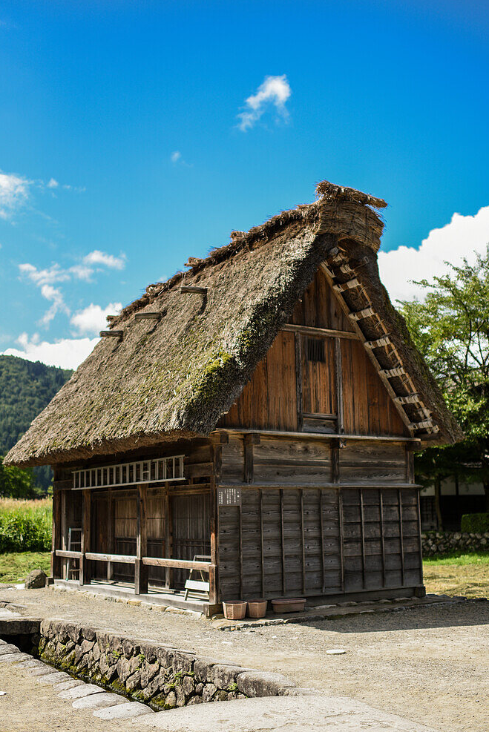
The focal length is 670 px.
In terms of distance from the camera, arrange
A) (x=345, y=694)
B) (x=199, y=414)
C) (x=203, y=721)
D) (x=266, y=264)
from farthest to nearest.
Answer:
(x=266, y=264) → (x=199, y=414) → (x=345, y=694) → (x=203, y=721)

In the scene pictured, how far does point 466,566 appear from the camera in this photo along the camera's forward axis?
19952 millimetres

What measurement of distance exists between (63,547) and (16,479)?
5285 centimetres

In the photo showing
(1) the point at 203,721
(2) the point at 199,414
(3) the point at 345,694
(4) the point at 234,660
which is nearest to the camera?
(1) the point at 203,721

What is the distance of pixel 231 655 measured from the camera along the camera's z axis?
7769mm

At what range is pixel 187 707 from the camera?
546cm

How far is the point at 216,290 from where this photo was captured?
44.1ft

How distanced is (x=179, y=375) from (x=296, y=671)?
5655mm

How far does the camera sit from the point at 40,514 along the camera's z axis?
1014 inches

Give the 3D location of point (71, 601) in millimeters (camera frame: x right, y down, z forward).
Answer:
(-3491, 4765, 13449)

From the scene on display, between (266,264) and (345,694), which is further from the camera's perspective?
(266,264)

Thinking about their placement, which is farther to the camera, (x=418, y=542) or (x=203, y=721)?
(x=418, y=542)

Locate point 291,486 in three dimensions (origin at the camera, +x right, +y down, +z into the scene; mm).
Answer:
(841, 2143, 11879)

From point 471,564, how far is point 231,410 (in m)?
12.6

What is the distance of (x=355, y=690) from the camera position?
6107 millimetres

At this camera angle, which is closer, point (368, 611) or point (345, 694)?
point (345, 694)

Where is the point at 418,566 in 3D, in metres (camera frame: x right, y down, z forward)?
(3.50, 4.04, 13.54)

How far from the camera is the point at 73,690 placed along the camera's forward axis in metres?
6.48

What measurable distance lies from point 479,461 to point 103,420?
16.3m

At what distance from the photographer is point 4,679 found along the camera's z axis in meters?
7.27

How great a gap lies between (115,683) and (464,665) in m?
3.99

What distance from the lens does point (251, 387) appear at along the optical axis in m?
11.6

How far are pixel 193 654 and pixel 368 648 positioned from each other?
104 inches
